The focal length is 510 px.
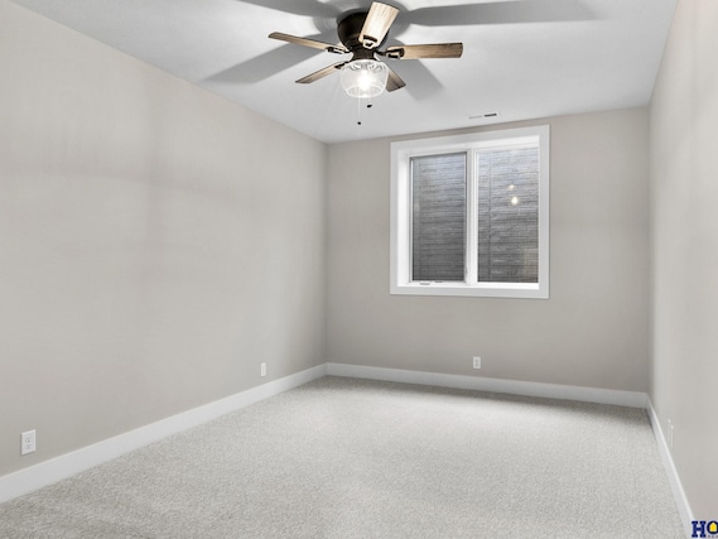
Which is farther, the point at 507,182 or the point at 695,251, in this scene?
the point at 507,182

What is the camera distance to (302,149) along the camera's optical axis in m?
5.15

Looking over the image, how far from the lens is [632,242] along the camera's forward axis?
14.2 ft

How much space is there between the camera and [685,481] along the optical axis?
7.73ft

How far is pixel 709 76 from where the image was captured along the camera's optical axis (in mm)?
1837

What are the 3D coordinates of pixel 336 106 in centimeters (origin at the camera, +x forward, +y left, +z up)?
(428, 19, 138)

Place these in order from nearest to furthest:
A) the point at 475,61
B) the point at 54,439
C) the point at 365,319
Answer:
the point at 54,439 < the point at 475,61 < the point at 365,319

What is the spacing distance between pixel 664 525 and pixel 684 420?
48 cm

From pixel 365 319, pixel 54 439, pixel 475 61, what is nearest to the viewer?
pixel 54 439

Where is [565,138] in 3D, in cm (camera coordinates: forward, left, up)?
(457, -185, 118)

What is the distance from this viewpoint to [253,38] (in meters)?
3.02

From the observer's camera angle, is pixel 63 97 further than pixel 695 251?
Yes

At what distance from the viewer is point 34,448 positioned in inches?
106

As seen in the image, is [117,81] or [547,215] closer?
[117,81]

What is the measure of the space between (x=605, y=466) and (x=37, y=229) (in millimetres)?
3493

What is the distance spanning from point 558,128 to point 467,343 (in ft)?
7.10

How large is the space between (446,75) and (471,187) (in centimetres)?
169

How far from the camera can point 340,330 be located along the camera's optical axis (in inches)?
218

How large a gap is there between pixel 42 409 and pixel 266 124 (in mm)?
2920

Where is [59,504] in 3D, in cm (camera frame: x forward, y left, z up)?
(251, 150, -117)

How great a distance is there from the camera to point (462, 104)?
4.21 meters

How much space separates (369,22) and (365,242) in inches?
122

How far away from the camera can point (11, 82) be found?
260cm
